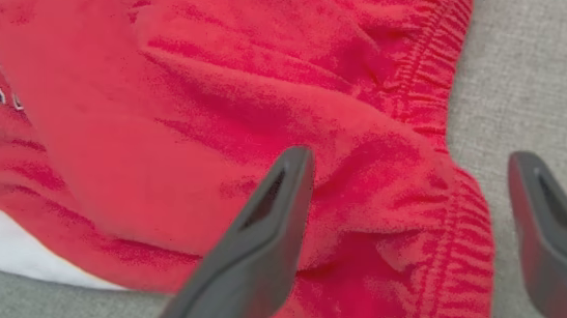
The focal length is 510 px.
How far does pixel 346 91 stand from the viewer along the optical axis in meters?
0.152

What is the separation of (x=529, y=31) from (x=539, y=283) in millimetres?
107

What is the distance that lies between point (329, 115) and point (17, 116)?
0.135 metres

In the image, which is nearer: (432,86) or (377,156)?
(377,156)

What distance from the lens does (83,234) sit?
0.178 meters

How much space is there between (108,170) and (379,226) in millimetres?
93

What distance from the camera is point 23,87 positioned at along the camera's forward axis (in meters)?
0.209

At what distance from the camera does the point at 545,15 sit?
154 millimetres

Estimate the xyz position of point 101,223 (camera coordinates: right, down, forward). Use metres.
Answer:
(-0.052, 0.018, 0.168)

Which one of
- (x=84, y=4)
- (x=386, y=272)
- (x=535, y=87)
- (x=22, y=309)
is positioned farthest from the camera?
(x=84, y=4)

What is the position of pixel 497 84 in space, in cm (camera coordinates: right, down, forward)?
(6.6, -2.4, 14.9)

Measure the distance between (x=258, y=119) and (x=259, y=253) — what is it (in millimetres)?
73

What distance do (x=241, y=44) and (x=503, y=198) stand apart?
0.092 m

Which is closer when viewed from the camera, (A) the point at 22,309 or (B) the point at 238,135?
(B) the point at 238,135

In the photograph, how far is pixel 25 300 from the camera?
186 mm

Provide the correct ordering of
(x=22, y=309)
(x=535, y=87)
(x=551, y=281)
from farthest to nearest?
(x=22, y=309)
(x=535, y=87)
(x=551, y=281)

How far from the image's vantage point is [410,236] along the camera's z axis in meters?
0.117

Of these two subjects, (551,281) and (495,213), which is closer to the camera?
(551,281)

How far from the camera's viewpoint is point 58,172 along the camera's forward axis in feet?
0.596

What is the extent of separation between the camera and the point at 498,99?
5.76 inches

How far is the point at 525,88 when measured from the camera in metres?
0.144

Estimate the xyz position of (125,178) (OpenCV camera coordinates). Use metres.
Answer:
(-0.045, 0.005, 0.169)

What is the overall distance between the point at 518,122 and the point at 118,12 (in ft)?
0.531
